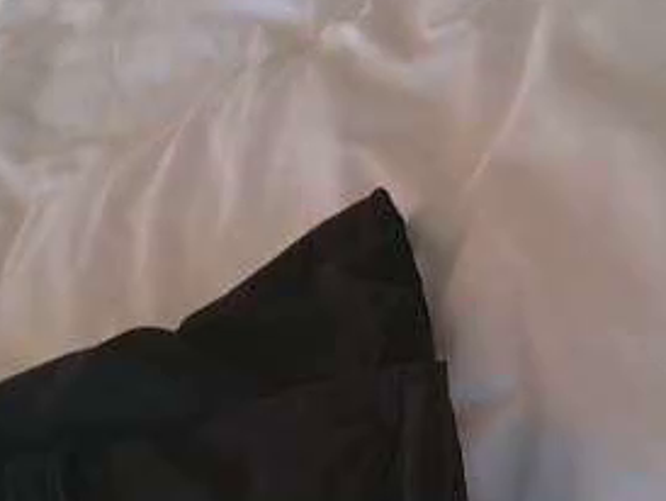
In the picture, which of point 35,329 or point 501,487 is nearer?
point 501,487

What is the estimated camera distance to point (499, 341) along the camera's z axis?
0.32m

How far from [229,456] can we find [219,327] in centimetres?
7.2

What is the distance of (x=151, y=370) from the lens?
1.252ft

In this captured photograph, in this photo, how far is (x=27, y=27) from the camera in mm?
853

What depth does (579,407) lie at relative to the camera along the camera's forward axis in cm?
28.4

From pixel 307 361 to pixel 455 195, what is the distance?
3.74 inches

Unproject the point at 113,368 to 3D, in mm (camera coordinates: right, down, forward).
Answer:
(-89, 48, 390)

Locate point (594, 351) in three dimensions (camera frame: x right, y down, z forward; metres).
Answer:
(0.082, 0.032, 0.294)

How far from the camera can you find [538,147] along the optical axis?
0.38m

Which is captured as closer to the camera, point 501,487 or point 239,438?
point 501,487

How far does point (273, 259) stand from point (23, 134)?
1.122ft

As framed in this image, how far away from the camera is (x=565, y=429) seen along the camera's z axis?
0.28 meters

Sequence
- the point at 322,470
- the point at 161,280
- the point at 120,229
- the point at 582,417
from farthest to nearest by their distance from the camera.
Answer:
the point at 120,229 > the point at 161,280 > the point at 322,470 > the point at 582,417

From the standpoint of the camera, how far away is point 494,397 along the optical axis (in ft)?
1.01

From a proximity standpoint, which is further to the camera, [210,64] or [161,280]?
[210,64]

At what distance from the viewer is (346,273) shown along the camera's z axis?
14.43 inches

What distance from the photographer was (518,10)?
0.45 meters

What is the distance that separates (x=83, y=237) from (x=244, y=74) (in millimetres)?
133

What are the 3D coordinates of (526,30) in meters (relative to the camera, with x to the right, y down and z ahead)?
(0.087, -0.097, 0.435)

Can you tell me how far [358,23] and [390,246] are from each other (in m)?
0.21

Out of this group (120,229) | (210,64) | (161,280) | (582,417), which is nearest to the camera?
(582,417)
